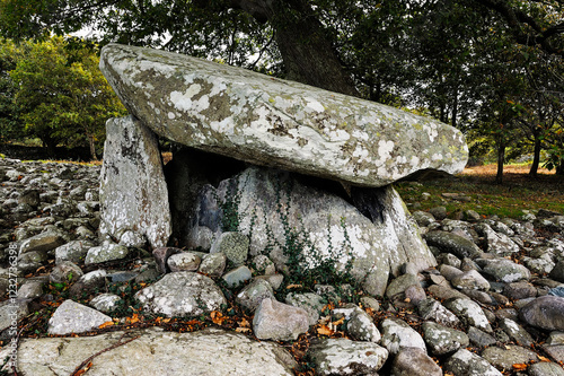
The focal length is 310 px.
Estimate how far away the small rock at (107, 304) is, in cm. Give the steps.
Edge pixels: (89, 301), (120, 301)
Actual size ≈ 32.6 cm
Apparent size = 120 − 89 = 31 px
Depth = focal length × actual size ÷ apparent size = 310 × 32.6 ÷ 31 = 326.0 cm
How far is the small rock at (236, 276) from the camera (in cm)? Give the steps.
Edge pixels: (224, 284), (250, 270)
Actual size ≈ 37.5 cm
Apparent size = √((250 − 224)² + (284 − 270)²) = 30 px
Depth = focal length × actual size ÷ apparent size = 310 × 37.5 ÷ 30 = 387.5 cm
